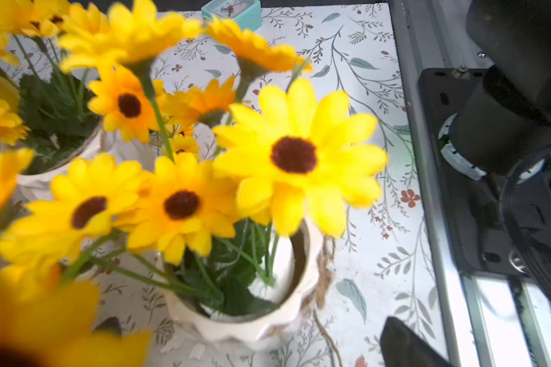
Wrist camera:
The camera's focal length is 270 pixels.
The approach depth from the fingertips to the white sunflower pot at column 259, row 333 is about 10 millimeters.
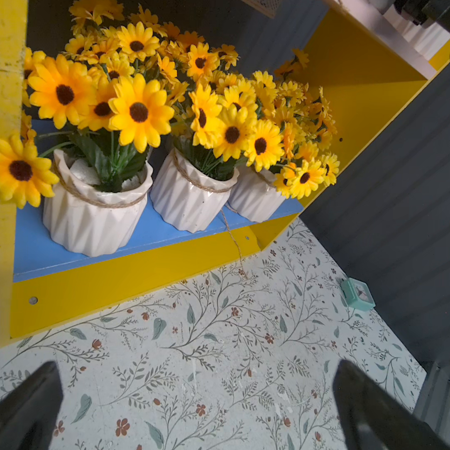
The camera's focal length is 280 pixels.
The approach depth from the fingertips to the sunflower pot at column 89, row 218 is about 145 millimeters.
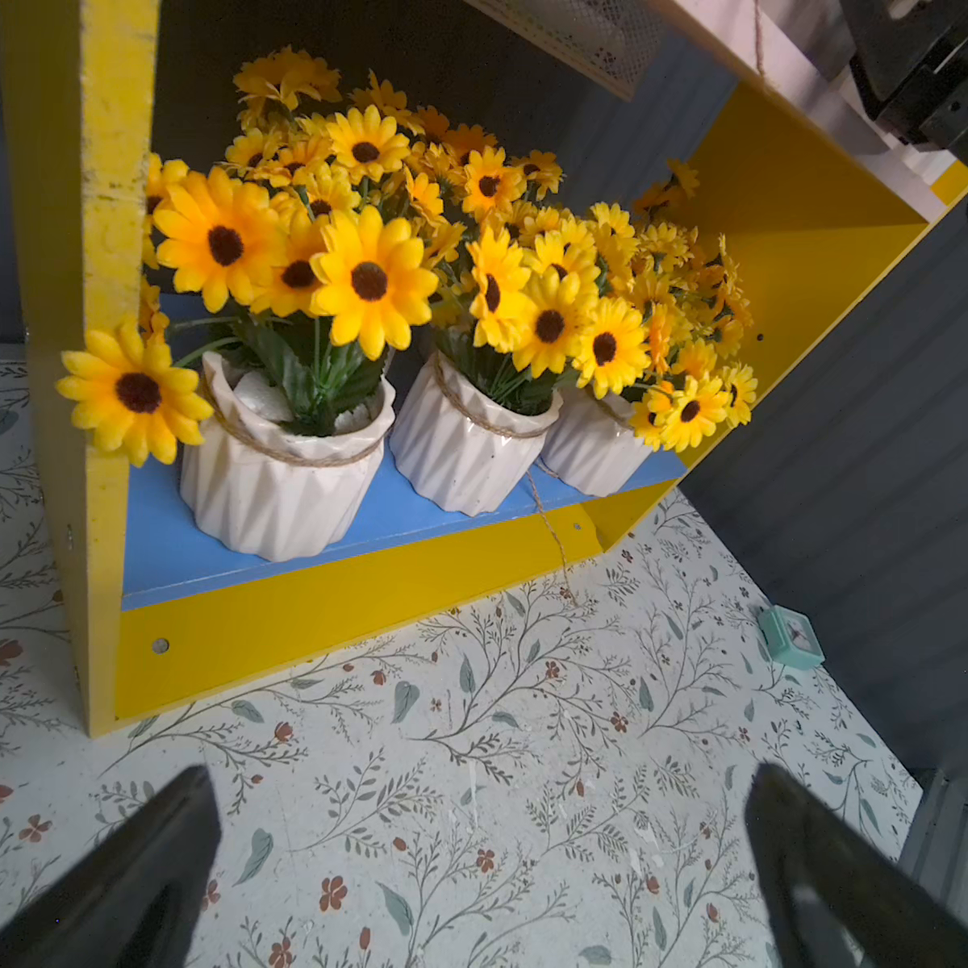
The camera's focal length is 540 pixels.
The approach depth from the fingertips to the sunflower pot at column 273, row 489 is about 145 millimeters.
